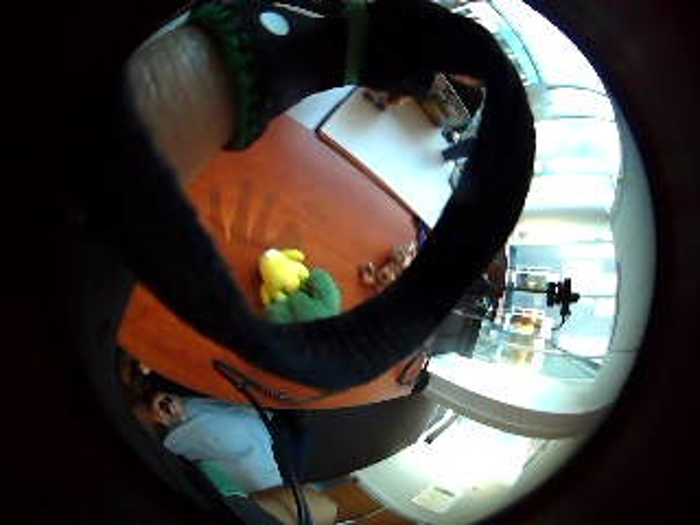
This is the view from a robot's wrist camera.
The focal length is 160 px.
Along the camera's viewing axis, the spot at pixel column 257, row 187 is 10.3in out.
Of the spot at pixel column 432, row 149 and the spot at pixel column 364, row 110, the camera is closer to the spot at pixel column 364, row 110.
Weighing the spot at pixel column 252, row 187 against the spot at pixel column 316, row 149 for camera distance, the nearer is the spot at pixel column 252, row 187.
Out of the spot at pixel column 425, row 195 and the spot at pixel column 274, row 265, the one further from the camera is the spot at pixel column 425, row 195.
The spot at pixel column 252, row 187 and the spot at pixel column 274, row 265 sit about 6.1in from each other.
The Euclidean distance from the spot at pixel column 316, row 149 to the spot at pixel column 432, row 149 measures 17.6in.
